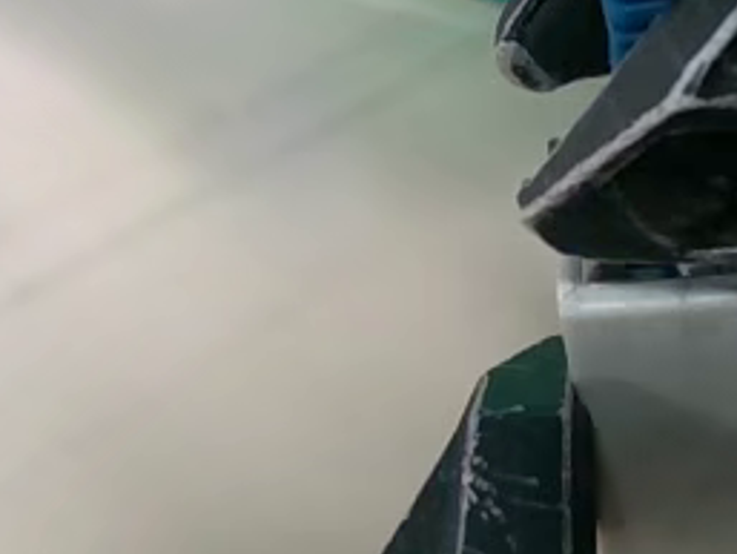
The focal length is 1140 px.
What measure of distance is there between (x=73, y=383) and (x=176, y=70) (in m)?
0.079

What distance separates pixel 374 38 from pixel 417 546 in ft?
0.502

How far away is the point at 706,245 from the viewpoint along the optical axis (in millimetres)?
70

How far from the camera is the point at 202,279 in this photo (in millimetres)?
169

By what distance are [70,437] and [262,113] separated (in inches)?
2.80

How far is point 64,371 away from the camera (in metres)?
0.161

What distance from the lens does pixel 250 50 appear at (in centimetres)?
21.8

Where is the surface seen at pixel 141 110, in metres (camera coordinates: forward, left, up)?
(0.210, 0.039, 0.029)

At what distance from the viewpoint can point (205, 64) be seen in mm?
218

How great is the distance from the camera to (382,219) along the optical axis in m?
0.169

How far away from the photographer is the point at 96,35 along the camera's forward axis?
0.777ft

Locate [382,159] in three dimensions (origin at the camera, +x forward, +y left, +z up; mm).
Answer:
(181, -3, 18)

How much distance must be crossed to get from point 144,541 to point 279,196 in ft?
0.208

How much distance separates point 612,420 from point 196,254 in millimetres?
101

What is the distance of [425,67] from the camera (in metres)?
0.198

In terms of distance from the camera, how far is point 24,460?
0.150 meters

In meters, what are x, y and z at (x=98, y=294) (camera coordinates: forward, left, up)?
(0.173, 0.038, -0.002)
